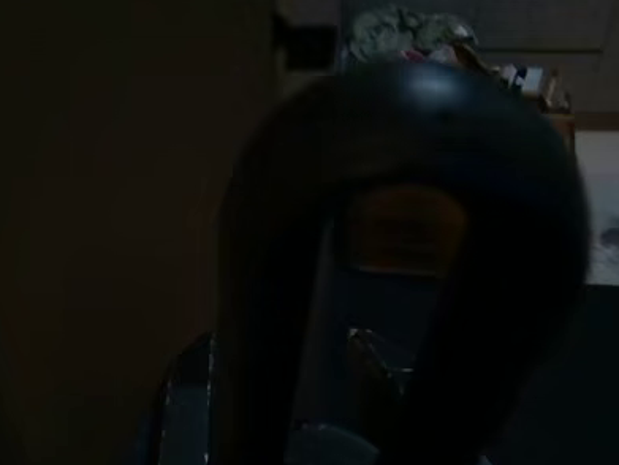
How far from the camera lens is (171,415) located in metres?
0.07

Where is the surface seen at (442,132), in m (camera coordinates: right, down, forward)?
(0.010, -0.007, 0.049)

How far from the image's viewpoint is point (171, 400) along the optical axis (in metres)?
0.08

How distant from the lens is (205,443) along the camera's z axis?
2.79 inches

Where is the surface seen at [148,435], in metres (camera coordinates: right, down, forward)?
(-0.019, 0.024, 0.073)

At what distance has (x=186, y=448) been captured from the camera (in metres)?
0.07

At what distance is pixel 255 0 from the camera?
582 millimetres

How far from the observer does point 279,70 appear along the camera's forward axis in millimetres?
612

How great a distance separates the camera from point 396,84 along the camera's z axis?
1.98 inches

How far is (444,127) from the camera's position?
49 mm

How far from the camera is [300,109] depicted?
0.05 meters

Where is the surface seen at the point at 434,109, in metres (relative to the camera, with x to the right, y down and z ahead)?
(0.009, -0.009, 0.049)

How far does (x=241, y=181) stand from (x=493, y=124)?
2.0cm
